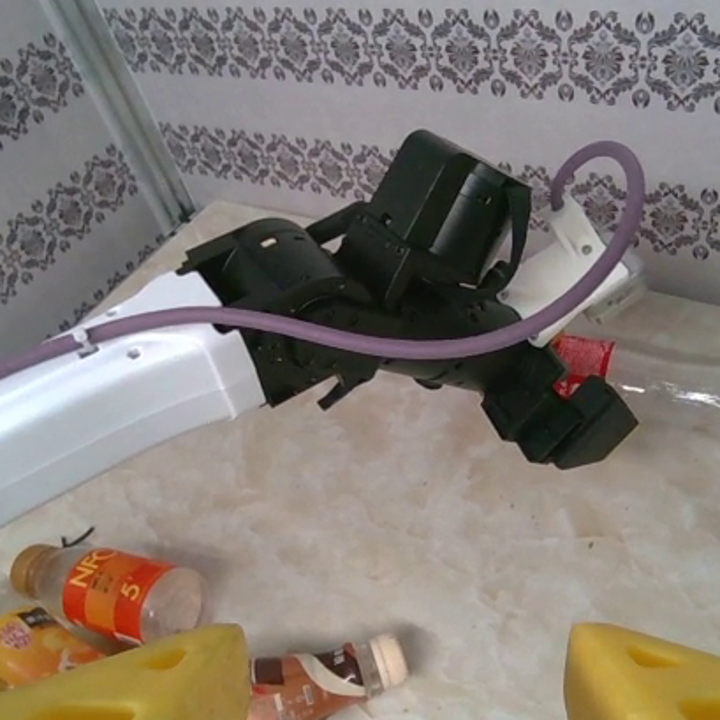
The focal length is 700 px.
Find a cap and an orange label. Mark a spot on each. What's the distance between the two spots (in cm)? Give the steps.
Cap: at (388, 653), depth ≈ 43.4 cm
Orange label: at (110, 581), depth ≈ 47.1 cm
Gap across the image ≈ 19.4 cm
Depth gap = 47.1 − 43.4 = 3.7 cm
Straight-line distance = √(gap across the image² + depth gap²) = √(19.4² + 3.7²) = 19.7 cm
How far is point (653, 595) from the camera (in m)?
0.454
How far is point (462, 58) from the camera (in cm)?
57.8
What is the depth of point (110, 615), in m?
0.462
